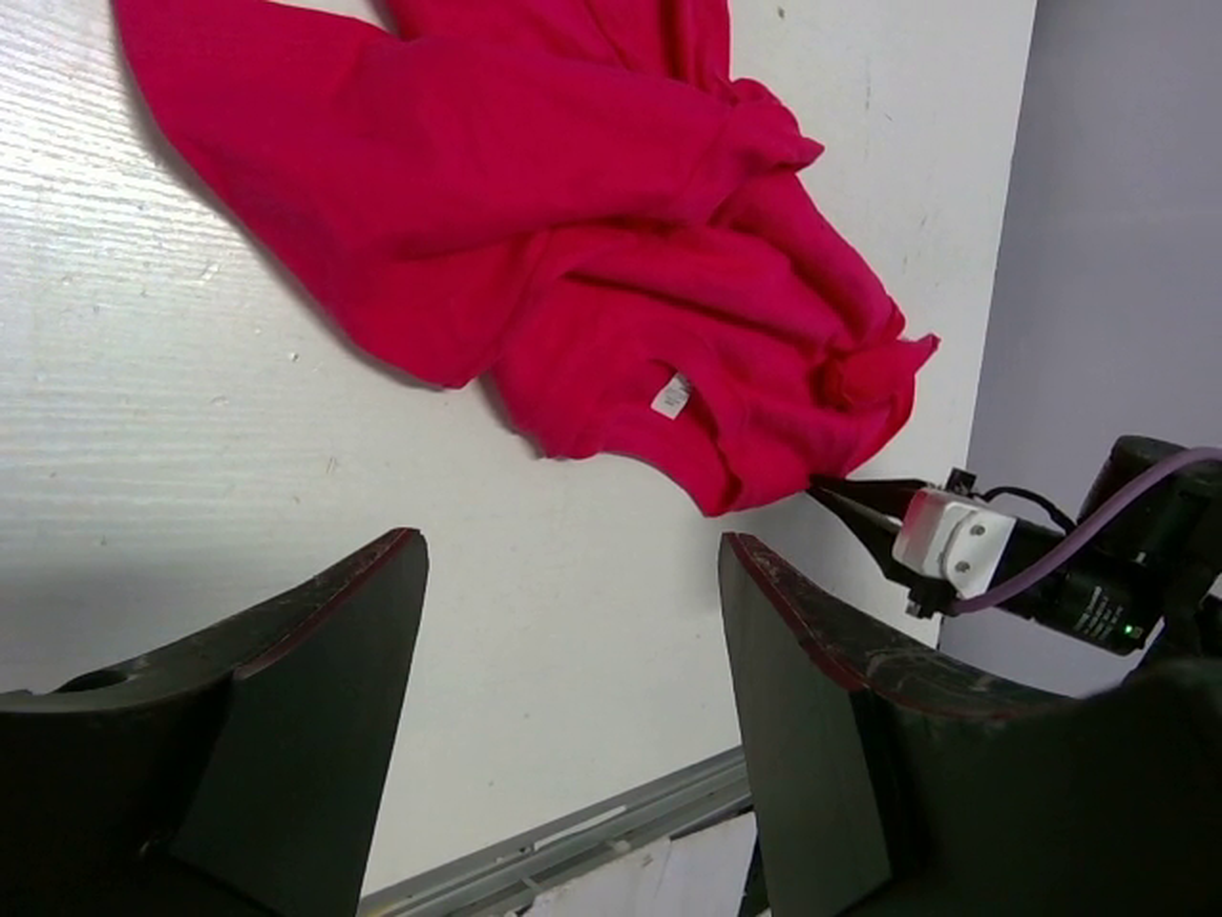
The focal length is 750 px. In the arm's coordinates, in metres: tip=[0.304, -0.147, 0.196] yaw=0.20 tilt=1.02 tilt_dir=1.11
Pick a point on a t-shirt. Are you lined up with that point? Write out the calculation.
T-shirt: at (554, 213)
Where the gripper would land if it went straight down: (242, 458)
Error right in the image ~ 0.100 m
Error up in the image ~ 0.093 m
Image right, in the arm's axes = (cos(yaw), sin(yaw)) = (cos(0.20), sin(0.20)) = (0.980, 0.199)
Image up, in the arm's axes = (-sin(yaw), cos(yaw)) = (-0.199, 0.980)
Move = error right * image right + error up * image up = 0.100 * (0.980, 0.199) + 0.093 * (-0.199, 0.980) = (0.079, 0.111) m
New position = tip + move = (0.304, -0.147) + (0.079, 0.111) = (0.383, -0.036) m
Distance to move = sqrt(0.079**2 + 0.111**2) = 0.136 m
Lined up (within 0.02 m)? 0.136 >= 0.02, so no
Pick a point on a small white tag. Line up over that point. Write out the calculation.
Small white tag: at (669, 396)
Where the gripper would land if it went straight down: (242, 458)
Error right in the image ~ 0.223 m
Error up in the image ~ 0.015 m
Image right, in the arm's axes = (cos(yaw), sin(yaw)) = (cos(0.20), sin(0.20)) = (0.980, 0.199)
Image up, in the arm's axes = (-sin(yaw), cos(yaw)) = (-0.199, 0.980)
Move = error right * image right + error up * image up = 0.223 * (0.980, 0.199) + 0.015 * (-0.199, 0.980) = (0.216, 0.059) m
New position = tip + move = (0.304, -0.147) + (0.216, 0.059) = (0.520, -0.088) m
Distance to move = sqrt(0.216**2 + 0.059**2) = 0.224 m
Lined up before moving (within 0.02 m)? 0.224 >= 0.02, so no
